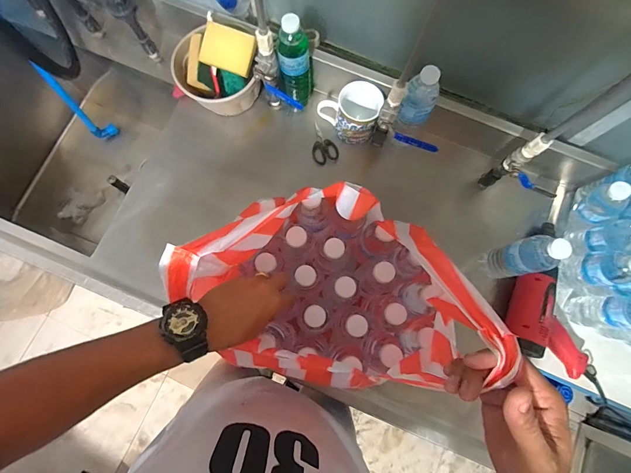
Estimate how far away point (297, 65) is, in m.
0.655
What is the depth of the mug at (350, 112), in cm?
72.1
